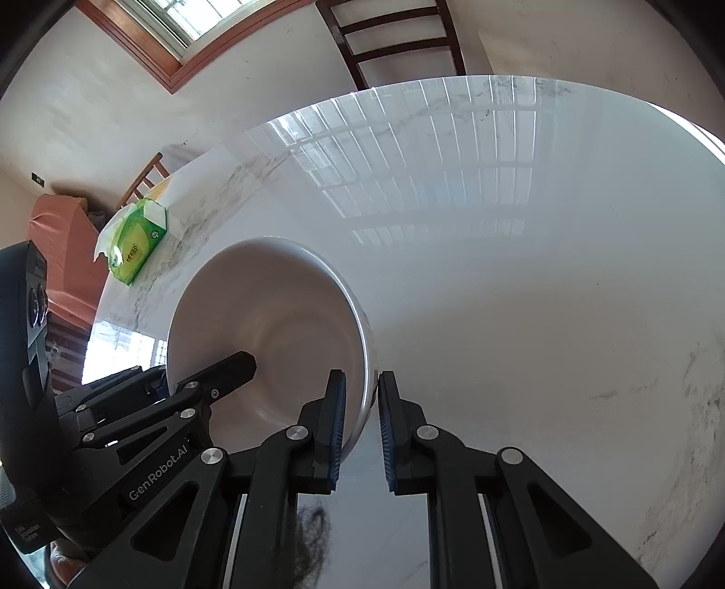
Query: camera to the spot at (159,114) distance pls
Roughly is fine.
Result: It's about 76 cm away.
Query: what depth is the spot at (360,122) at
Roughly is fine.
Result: The spot at (360,122) sits about 26 cm away.
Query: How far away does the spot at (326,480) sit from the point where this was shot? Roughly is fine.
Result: Its depth is about 6 cm.
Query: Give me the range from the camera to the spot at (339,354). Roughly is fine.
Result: Looks like 16 cm.
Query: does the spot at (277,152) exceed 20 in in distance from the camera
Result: No.
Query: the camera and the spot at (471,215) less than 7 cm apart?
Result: No.
